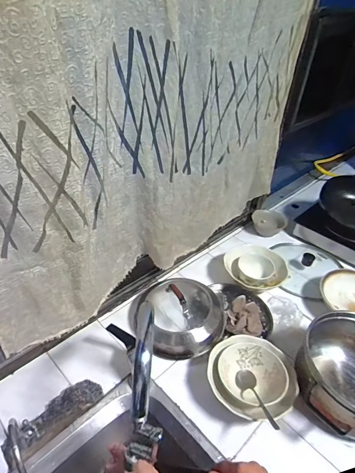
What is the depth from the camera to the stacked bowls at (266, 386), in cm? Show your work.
Edge pixels: (207, 377), (296, 377)
Real size parallel to the image plane ≈ 19.6 cm
Size in the image = 296 - 207 = 89 px
Focal length ≈ 320 px
Depth = focal length * real size / size in the image = 320 * 19.6 / 89 = 70.5 cm
